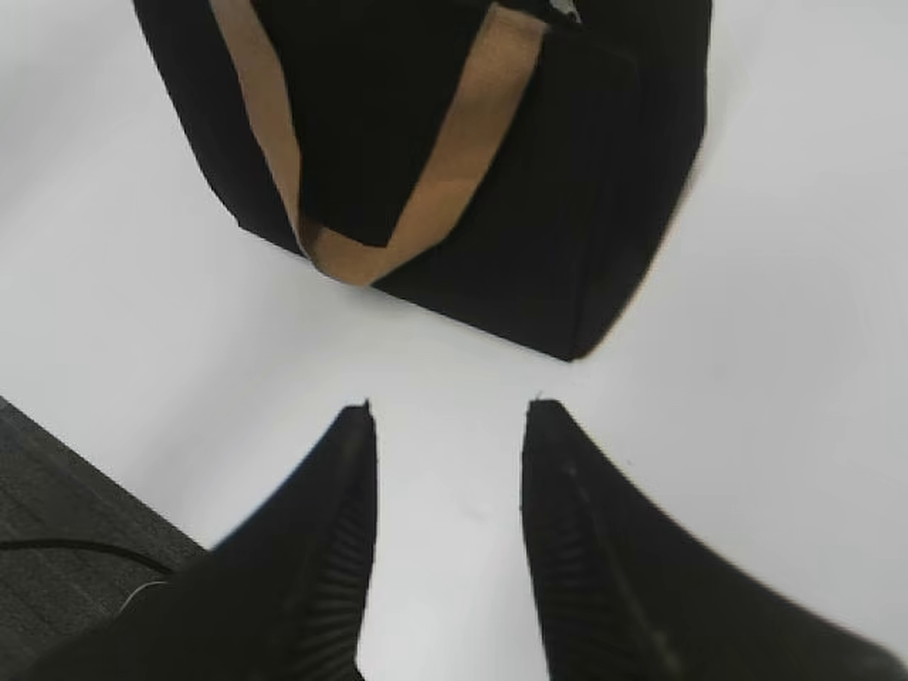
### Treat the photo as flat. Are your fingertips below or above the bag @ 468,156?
In the photo, the fingertips are below the bag @ 468,156.

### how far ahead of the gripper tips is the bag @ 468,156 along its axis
Something like 19.8 cm.

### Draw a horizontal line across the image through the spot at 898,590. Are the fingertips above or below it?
In the image, the fingertips are above the spot at 898,590.

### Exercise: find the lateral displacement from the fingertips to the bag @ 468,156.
That's 1.2 cm right.

